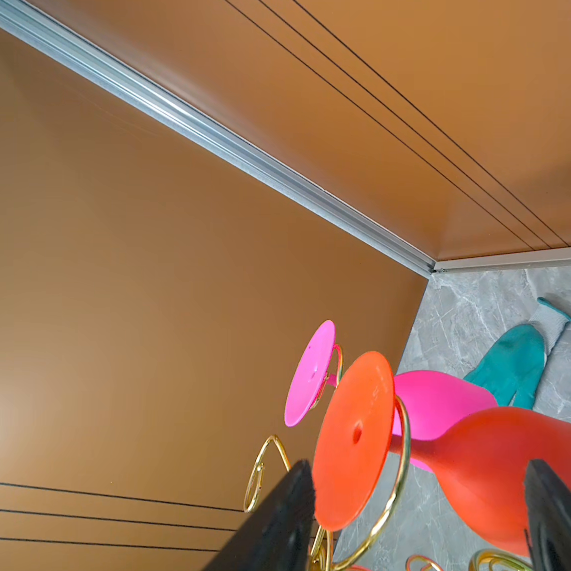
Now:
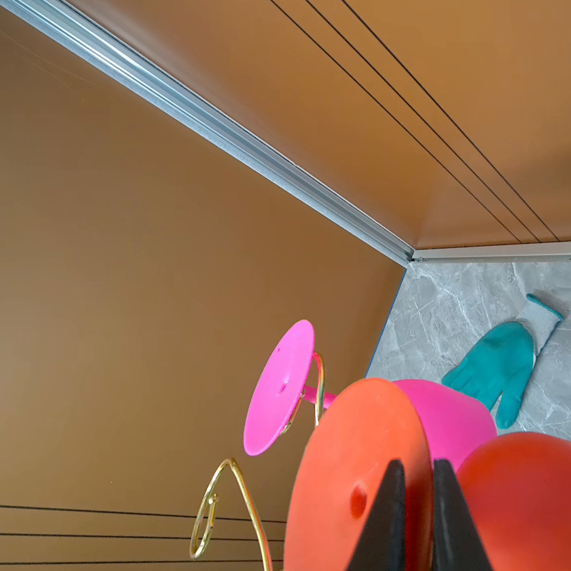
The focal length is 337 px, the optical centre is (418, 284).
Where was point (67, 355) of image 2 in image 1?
[138, 364]
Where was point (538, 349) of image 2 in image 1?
[548, 349]
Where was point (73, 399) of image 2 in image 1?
[143, 403]
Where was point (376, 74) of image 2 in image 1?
[388, 111]
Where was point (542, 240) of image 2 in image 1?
[552, 246]
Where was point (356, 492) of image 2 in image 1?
[357, 427]
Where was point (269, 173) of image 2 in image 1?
[301, 199]
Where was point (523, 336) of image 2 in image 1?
[534, 337]
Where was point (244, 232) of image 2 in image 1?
[280, 252]
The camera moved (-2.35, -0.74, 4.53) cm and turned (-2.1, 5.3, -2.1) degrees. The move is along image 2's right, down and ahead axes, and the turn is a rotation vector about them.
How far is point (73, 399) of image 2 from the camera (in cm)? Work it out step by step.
Same point in image 1: (143, 403)
Lens distortion: small, but non-square pixels can throw off triangulation
Estimated depth ≈ 52.2 cm
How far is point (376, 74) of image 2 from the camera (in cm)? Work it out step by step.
Same point in image 1: (388, 111)
Lens distortion: small, but non-square pixels can throw off triangulation
Estimated depth ≈ 37.8 cm
